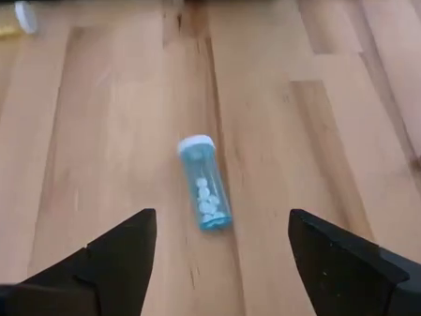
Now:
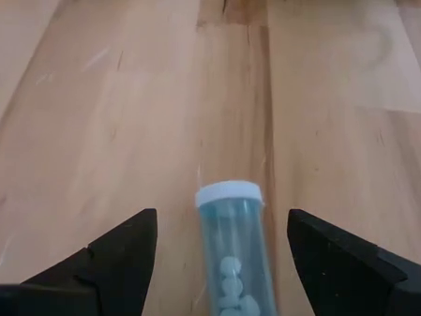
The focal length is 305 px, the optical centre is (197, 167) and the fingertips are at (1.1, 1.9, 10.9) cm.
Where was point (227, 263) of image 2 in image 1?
[199, 181]
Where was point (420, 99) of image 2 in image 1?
[311, 71]
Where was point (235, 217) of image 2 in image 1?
[201, 157]
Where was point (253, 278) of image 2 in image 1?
[215, 187]
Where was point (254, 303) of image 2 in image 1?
[216, 198]
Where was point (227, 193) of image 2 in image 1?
[194, 142]
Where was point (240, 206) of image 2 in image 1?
[203, 150]
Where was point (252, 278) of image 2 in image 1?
[214, 187]
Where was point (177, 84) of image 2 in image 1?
[157, 88]
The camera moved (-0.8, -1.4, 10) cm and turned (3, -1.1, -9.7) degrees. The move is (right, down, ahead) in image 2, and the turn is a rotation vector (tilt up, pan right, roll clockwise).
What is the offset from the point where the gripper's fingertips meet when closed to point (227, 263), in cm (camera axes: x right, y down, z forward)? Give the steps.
In image 1: (199, 181)
Lens distortion: small
Corrected for the turn = (199, 181) rotated by (-3, 1.1, 9.7) degrees = (201, 198)
Parallax in y = 198 − 263 = -65 px
Pixels from centre = 198 − 167 = 31 px
Depth = (focal length × move down − pixels from centre × move ahead) ÷ parallax = (305 × (-1.4) − 31 × 10) ÷ (-65) = (-427 − 310) ÷ (-65) = -737 ÷ (-65) = 11.3 cm
Right of the camera = (x − centre x) × depth ÷ focal length = (227 − 197) × 11.3 ÷ 305 = 1.1 cm
Down from the camera = (y − centre y) × depth ÷ focal length = (263 − 167) × 11.3 ÷ 305 = 3.6 cm
From the fingertips = (right, down, depth) − fingertips = (1.1, 3.6, 11.3) − (1.1, 1.9, 10.9) = (0.0, 1.7, 0.4) cm
Between the fingers? maybe
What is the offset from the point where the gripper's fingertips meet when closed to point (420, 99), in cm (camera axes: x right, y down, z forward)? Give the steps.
In image 1: (311, 71)
Lens distortion: small
Corrected for the turn = (311, 71) rotated by (-3, 1.1, 9.7) degrees = (329, 108)
Parallax in x = 329 − 420 = -91 px
Pixels from centre = 329 − 197 = 132 px
Depth = (focal length × move right − pixels from centre × move ahead) ÷ parallax = (305 × (-0.8) − 132 × 10) ÷ (-91) = (-244 − 1320) ÷ (-91) = -1564 ÷ (-91) = 17.2 cm
Right of the camera ≈ 12.8 cm
Down from the camera ≈ -3.8 cm
From the fingertips = (right, down, depth) − fingertips = (12.8, -3.8, 17.2) − (1.1, 1.9, 10.9) = (11.7, -5.7, 6.3) cm
Between the fingers? no
